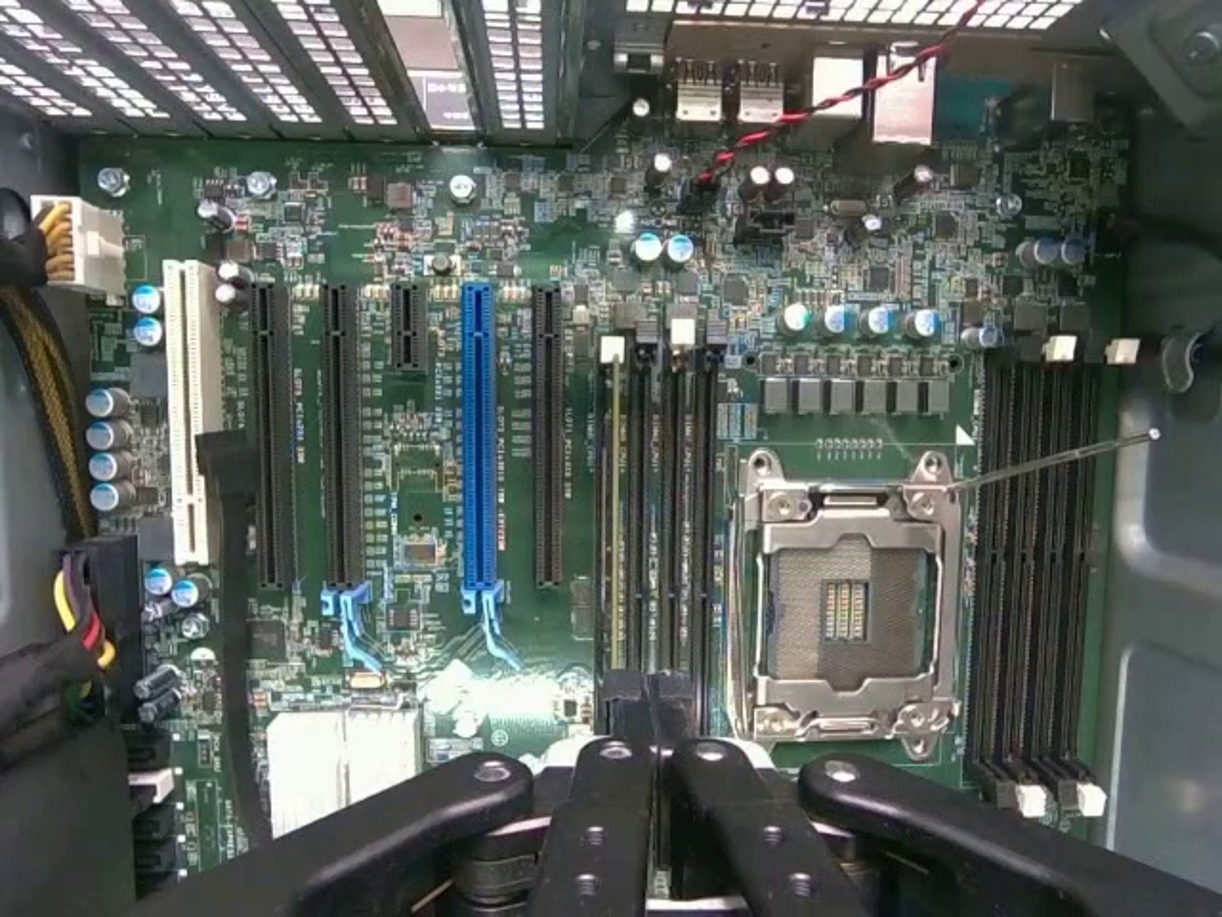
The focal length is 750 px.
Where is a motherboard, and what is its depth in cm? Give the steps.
Pixel: (592, 411)
Edges: (95, 505), (1105, 489)
Apparent size = √((1105 - 95)² + (505 - 489)²) = 1010 px
True size ≈ 31.6 cm
Depth = focal length × true size / apparent size = 750 × 31.6 / 1010 = 23.5 cm
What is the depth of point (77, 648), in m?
0.176
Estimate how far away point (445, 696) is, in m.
0.236
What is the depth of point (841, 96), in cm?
18.3
